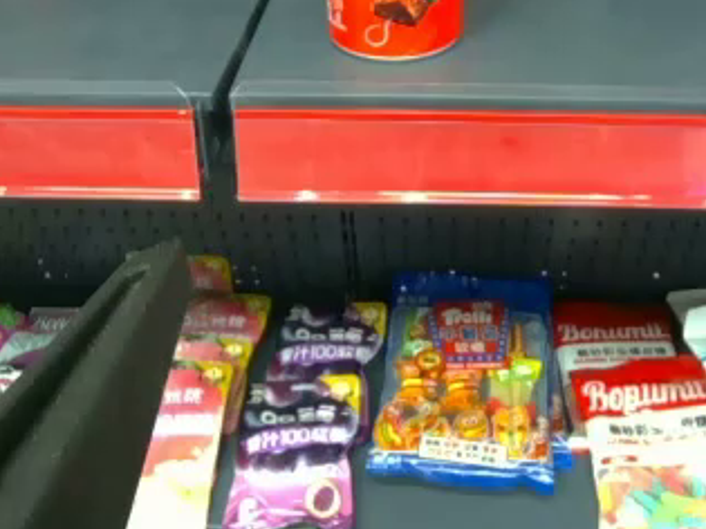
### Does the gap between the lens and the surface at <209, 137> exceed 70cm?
no

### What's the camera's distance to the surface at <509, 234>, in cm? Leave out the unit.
72.3

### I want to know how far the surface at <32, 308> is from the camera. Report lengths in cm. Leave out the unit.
83.2

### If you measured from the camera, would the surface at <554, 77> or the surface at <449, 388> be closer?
surface at <554, 77>

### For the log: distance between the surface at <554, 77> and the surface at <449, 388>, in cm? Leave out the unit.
38.6

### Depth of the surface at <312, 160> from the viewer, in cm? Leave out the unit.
32.5

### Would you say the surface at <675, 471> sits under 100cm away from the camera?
yes

